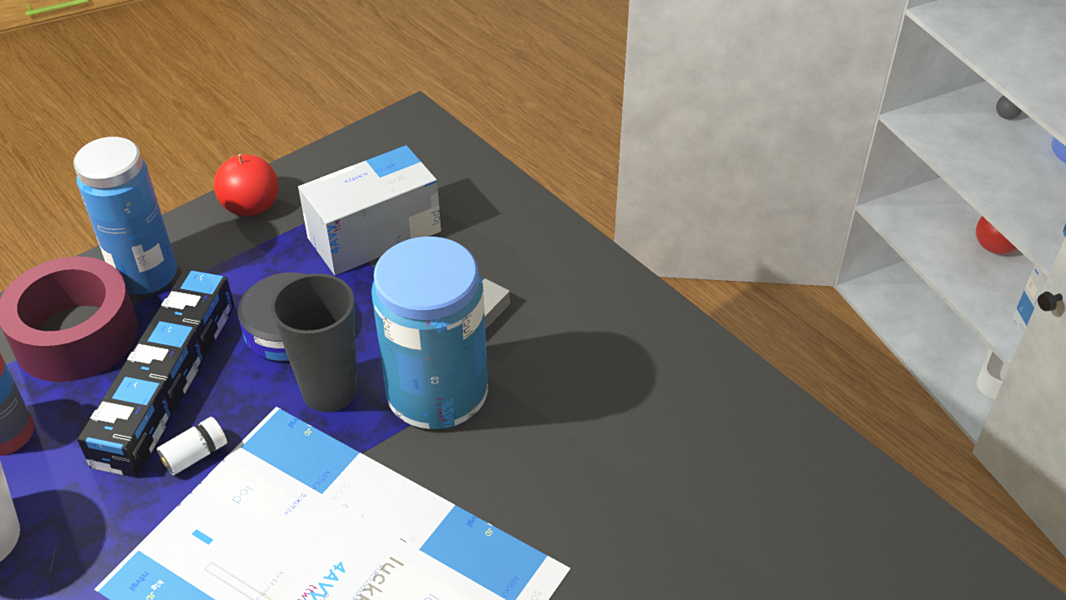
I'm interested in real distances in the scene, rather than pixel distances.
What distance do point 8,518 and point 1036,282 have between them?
1448 mm

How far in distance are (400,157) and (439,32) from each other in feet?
5.49

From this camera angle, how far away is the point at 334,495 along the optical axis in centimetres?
98.0

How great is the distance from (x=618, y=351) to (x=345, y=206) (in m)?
0.29

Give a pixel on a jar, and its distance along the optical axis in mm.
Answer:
[125,213], 1060 mm

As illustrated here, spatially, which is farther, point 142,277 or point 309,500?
point 142,277

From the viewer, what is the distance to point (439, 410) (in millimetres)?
1002

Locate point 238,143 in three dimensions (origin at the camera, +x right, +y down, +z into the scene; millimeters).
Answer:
(-607, -322, 2492)

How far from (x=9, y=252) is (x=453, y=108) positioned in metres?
0.93

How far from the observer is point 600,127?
99.46 inches

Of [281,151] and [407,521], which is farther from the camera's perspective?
[281,151]

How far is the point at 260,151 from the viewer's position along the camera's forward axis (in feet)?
8.12

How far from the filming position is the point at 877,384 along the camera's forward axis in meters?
2.04

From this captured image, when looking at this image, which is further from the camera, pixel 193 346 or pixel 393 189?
pixel 393 189

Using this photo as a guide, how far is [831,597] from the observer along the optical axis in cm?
91.6

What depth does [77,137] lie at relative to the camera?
250.9 centimetres

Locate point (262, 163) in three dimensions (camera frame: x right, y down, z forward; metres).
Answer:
(-0.266, -0.134, 1.190)

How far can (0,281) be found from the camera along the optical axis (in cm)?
221.8
